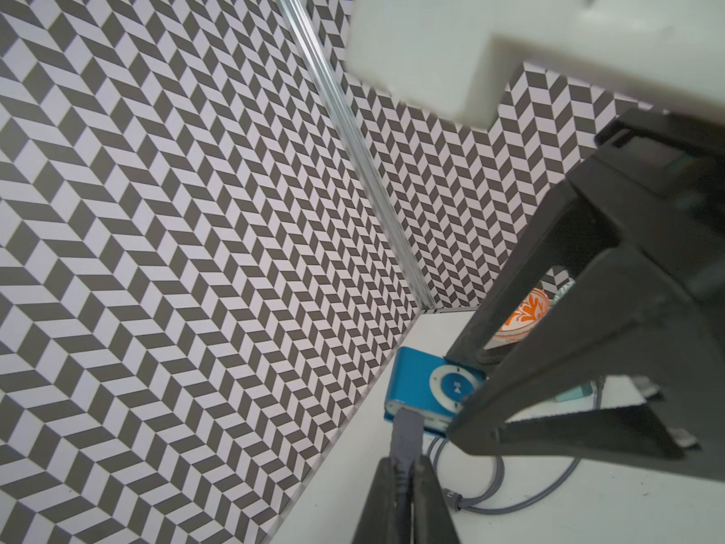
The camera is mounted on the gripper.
From the lens, the surface at (400, 69) is about 60 mm away.
From the lens, the surface at (269, 373) is about 475 mm away.
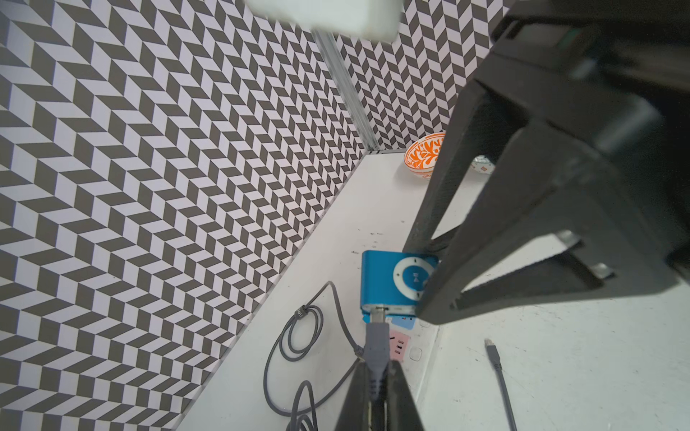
From the lens, the surface at (418, 84) is about 549 mm away.
From the lens, the surface at (380, 376) is about 90 mm away.
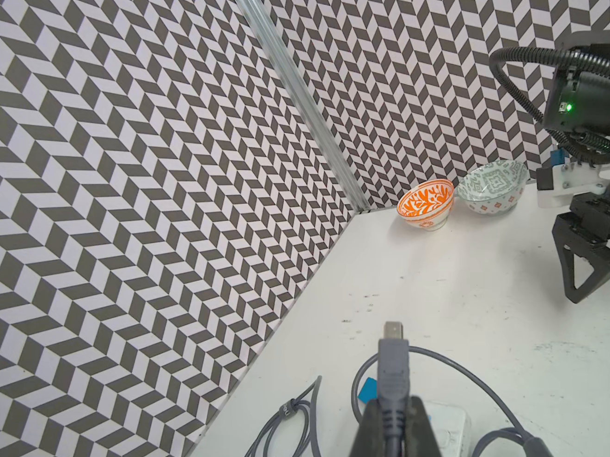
From the lens, the surface at (361, 347) is about 446 mm away.
From the lens, the surface at (545, 292) is about 325 mm away.
